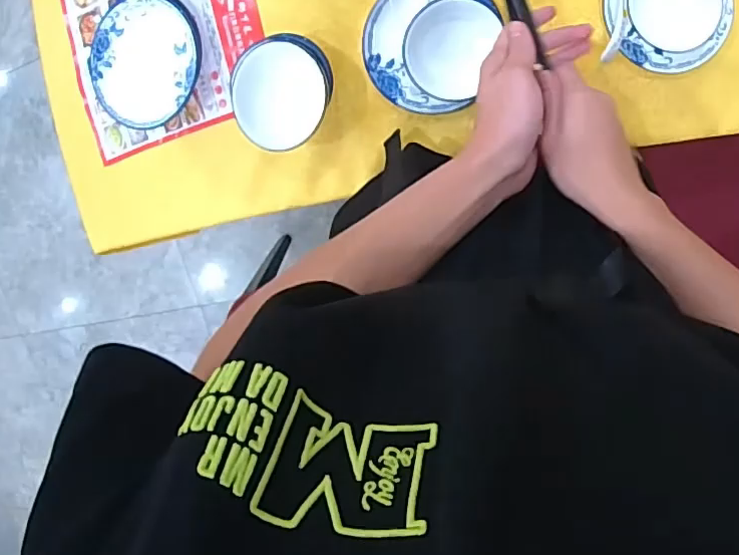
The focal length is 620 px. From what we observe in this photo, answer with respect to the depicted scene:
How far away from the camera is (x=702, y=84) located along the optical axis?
645 millimetres

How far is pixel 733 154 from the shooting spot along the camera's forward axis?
40.05 inches

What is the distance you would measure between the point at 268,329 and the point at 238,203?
1.727ft

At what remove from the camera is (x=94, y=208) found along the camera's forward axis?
0.852 m

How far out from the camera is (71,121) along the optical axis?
0.785 m

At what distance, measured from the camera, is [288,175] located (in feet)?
2.505

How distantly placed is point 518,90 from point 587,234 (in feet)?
0.403

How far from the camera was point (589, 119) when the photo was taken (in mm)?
446

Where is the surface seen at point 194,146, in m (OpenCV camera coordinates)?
(-0.239, -0.163, 0.783)

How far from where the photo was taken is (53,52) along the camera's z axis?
0.752 meters

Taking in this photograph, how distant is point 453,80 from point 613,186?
30.1 cm

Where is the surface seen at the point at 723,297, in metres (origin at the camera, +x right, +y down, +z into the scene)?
(0.252, 0.017, 0.390)

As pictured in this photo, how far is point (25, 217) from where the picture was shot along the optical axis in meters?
1.804

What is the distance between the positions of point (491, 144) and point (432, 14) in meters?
0.280

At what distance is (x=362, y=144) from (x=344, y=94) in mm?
65

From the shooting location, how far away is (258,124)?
26.07 inches

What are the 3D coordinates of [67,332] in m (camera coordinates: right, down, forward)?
(-1.023, 0.185, 1.867)
